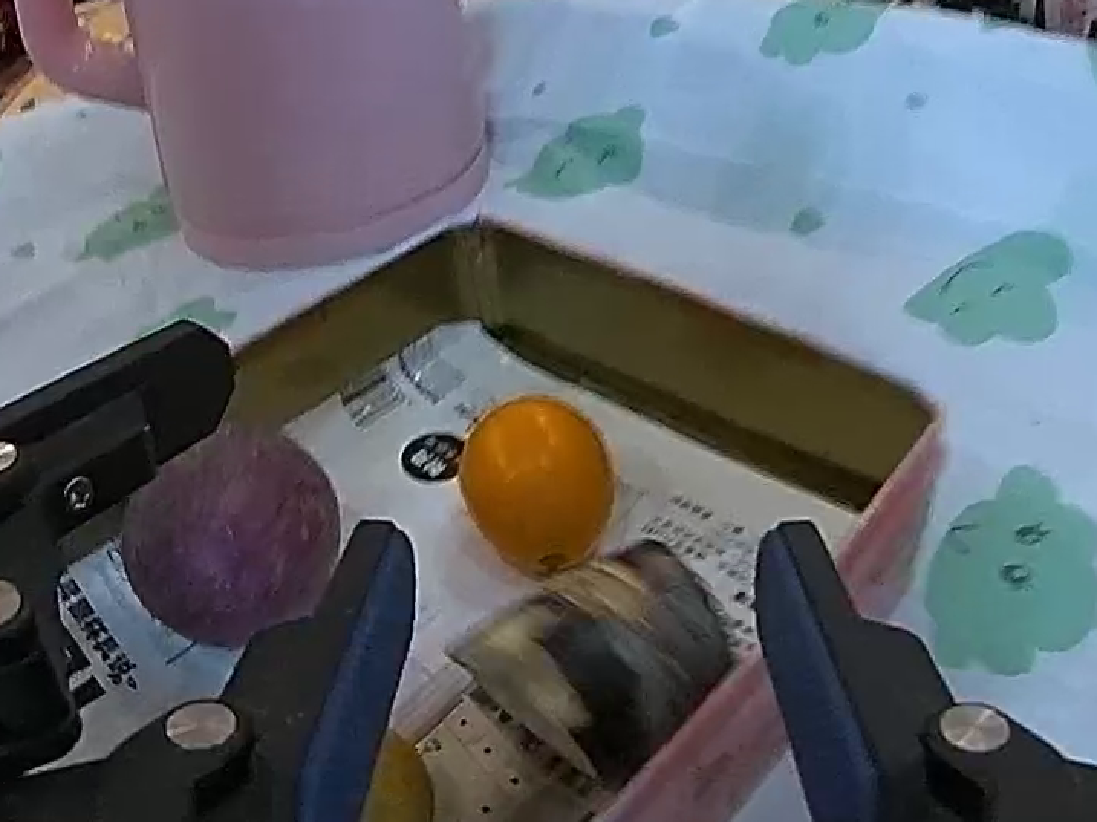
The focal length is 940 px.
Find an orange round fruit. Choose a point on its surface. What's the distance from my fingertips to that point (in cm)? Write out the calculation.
Where the fingertips would meet: pixel (588, 562), depth ≈ 12.9 cm
Orange round fruit: pixel (537, 481), depth ≈ 20.5 cm
Forward = object depth - fingertip depth = 20.5 - 12.9 = 7.6 cm
Right of the fingertips ≈ -1.1 cm
Down from the fingertips ≈ 0.3 cm
Total distance = √(forward² + right² + down²) = √(7.6² + (-1.1)² + 0.3²) = 7.7 cm
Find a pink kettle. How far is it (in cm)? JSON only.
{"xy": [300, 60], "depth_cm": 31.4}
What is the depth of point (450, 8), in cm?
35.3
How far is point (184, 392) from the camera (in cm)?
13.0
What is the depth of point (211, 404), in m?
0.136
